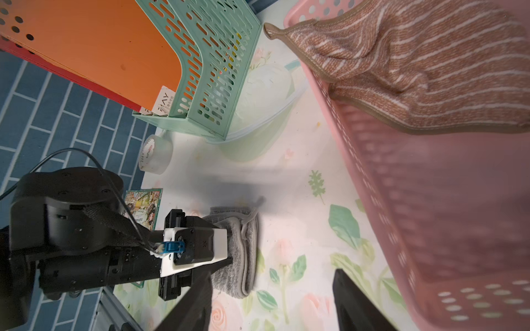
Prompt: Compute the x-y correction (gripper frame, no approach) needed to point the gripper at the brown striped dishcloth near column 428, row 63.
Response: 0.167 m to the right, then 0.095 m up

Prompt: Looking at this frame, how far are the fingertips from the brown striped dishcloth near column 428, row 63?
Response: ~0.250 m

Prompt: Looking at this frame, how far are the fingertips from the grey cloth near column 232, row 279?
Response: ~0.227 m

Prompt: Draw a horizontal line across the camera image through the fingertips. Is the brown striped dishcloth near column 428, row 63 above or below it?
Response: above

